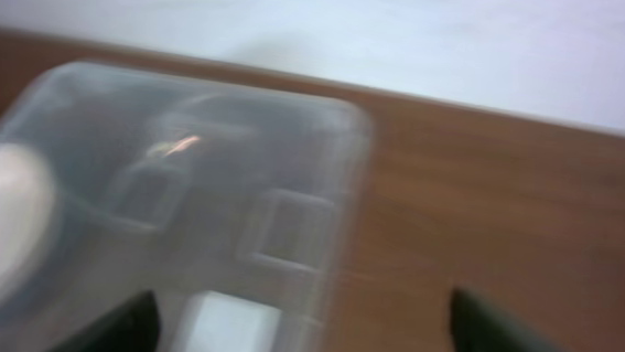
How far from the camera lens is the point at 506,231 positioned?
35.1cm

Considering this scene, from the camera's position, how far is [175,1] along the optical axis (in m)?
0.442

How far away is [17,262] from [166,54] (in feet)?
1.115

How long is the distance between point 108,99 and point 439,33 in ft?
1.106

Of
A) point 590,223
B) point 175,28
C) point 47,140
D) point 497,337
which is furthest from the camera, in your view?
point 175,28

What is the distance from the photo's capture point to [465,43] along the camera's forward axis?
381mm

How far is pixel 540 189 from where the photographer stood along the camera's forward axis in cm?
37.4

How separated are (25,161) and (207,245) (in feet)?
0.793

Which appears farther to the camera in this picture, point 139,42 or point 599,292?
point 139,42

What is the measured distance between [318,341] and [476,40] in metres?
0.333

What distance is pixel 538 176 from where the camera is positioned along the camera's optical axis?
0.382 metres

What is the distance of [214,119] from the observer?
444 mm

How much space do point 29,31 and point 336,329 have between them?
0.678 metres

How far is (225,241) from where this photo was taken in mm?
356

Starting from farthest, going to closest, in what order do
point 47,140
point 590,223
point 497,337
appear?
point 590,223 > point 47,140 > point 497,337

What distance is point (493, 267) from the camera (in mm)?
333

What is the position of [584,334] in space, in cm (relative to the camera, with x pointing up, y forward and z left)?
(-13.0, 30.0, -22.3)

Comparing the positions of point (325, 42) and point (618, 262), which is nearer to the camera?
point (618, 262)

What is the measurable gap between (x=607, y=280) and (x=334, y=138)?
0.944 feet

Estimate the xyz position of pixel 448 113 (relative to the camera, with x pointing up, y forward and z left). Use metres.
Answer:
(0.075, 0.435, -0.161)

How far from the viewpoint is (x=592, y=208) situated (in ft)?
1.182

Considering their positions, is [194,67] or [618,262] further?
[194,67]

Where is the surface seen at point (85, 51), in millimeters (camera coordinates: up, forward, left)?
(195, 540, 356)
